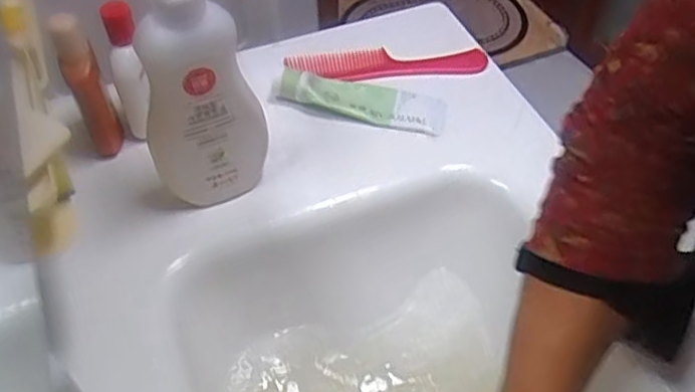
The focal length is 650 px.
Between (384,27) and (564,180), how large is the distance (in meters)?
0.399

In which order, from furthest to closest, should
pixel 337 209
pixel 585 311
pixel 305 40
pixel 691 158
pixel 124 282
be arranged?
pixel 305 40, pixel 337 209, pixel 124 282, pixel 585 311, pixel 691 158

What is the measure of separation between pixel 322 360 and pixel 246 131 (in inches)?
8.28

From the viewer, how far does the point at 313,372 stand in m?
0.572

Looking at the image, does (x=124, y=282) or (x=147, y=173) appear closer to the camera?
(x=124, y=282)

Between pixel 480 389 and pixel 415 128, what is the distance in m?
0.244

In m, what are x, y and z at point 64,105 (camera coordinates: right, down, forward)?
(-0.273, -0.088, 0.631)

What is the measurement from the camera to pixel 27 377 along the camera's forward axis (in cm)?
52.9

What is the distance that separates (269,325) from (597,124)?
335 millimetres

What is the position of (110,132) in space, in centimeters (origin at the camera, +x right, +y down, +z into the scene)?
(-21.7, -5.9, 60.0)

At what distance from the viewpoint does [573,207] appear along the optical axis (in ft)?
1.220

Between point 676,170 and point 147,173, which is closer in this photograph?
point 676,170

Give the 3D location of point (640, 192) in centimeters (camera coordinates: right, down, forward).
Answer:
(15.9, -0.2, 35.4)

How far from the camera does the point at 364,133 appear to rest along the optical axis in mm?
623

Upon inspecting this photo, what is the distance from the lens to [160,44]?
1.468 feet

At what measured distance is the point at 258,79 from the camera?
0.676 meters

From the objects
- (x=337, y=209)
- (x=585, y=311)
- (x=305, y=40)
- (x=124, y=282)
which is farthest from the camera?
(x=305, y=40)

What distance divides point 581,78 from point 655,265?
1.692 metres

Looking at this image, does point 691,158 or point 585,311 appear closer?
point 691,158

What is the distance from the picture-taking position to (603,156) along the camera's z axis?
36.1 centimetres

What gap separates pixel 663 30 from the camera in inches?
12.24

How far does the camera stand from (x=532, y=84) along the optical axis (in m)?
1.896

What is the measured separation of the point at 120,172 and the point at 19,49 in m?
0.170
